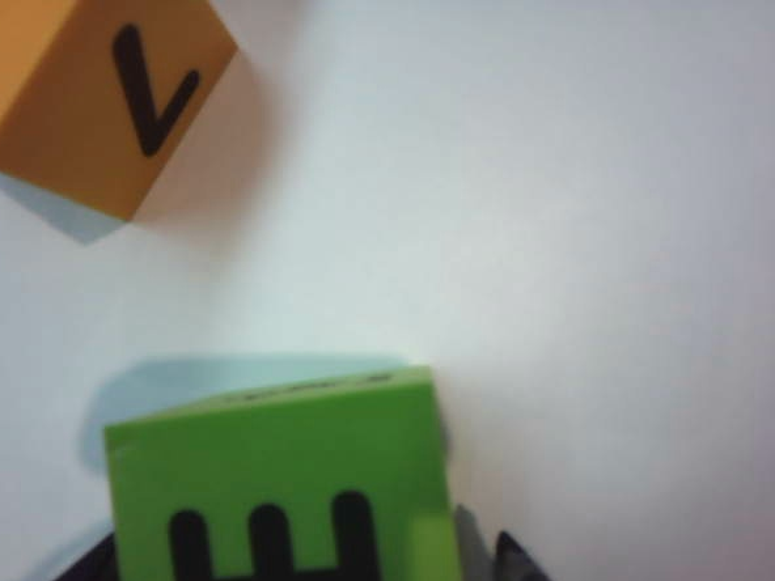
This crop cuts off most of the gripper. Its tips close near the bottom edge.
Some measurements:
Project the fingertip-to-yellow-orange cube vector onto the approach axis: how long is it?
=> Along the tool axis, the yellow-orange cube sits beyond the tool tip by 0.046m.
In the wrist cam, what up/down offset separates the end effector's pointing axis from the green block?
=> From the hand camera's perspective, the green block is offset from the gripper centerline by 0.013m up.
I'm trying to aim at the yellow-orange cube — tell me the sideways and up/down shift.
=> The alignment correction needed for the yellow-orange cube in the gripper's frame is 0.043m to the left and 0.062m up.
How far apart sideways are the gripper tips and the green block, and in what direction?
=> The side offset from the fingertips to the green block works out to 0.003m to the left.
